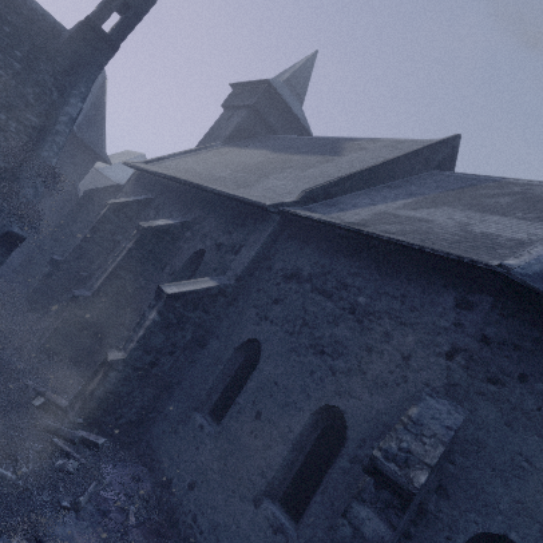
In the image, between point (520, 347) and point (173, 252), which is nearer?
point (520, 347)

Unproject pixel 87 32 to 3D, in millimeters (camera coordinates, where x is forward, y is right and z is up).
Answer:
(14697, -6200, 8166)

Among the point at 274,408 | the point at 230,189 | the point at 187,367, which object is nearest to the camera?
the point at 274,408

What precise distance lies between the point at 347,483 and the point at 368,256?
426 cm

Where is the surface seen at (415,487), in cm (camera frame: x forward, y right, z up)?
(521, 176, -260)

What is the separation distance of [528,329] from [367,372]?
270 cm

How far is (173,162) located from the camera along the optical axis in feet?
68.5

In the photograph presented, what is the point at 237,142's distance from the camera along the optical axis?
77.5ft

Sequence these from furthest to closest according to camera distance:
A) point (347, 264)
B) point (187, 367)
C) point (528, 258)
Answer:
1. point (187, 367)
2. point (347, 264)
3. point (528, 258)

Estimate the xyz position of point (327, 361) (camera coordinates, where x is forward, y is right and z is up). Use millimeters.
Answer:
(8201, 1090, -1700)

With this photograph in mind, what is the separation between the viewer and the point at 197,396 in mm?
10227

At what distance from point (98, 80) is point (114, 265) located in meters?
17.8

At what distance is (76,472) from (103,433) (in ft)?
4.71

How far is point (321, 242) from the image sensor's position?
1007 centimetres

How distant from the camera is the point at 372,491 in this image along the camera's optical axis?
5.48 meters

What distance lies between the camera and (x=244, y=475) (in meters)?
8.18

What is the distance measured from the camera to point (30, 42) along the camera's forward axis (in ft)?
44.0

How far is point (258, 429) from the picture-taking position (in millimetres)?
8492

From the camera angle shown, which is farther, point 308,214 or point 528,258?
point 308,214

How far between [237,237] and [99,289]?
4.82 m

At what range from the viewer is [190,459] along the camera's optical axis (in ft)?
30.6

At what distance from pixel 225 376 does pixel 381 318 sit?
422 centimetres

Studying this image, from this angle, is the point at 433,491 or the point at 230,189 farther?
the point at 230,189
